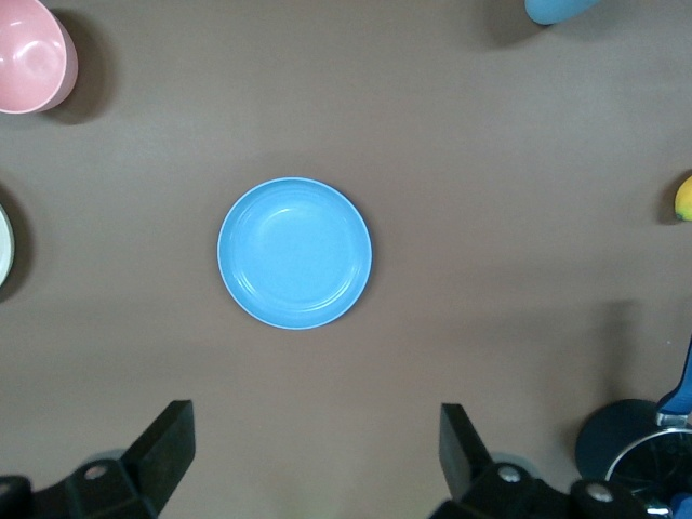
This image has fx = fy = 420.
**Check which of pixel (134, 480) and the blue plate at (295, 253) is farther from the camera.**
the blue plate at (295, 253)

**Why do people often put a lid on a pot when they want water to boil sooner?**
A lid traps heat and steam, so the water warms up faster.

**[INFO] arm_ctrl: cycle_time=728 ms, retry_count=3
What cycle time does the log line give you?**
The log line gives a cycle time of 728 ms.

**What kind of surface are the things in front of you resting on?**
They are on a plain, smooth greyish-beige surface.

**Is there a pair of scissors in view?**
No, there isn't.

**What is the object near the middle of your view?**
A blue plate.

